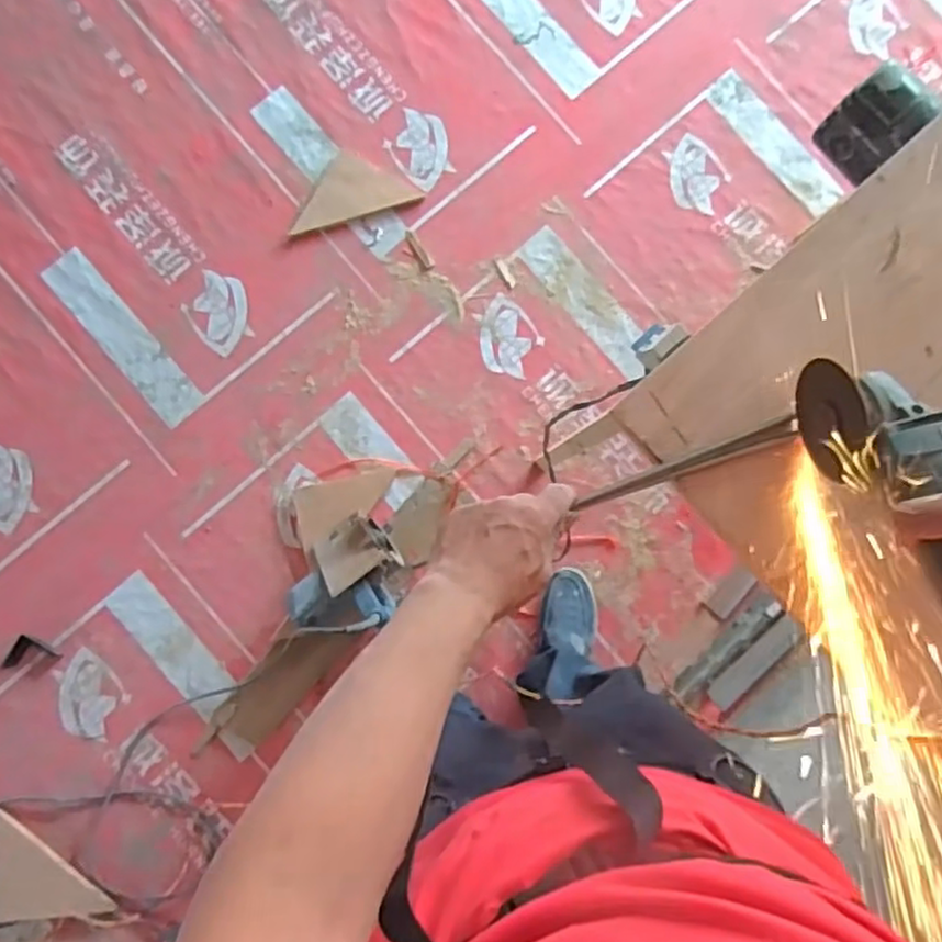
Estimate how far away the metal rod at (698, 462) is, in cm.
61.9
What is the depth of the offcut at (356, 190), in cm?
143.6
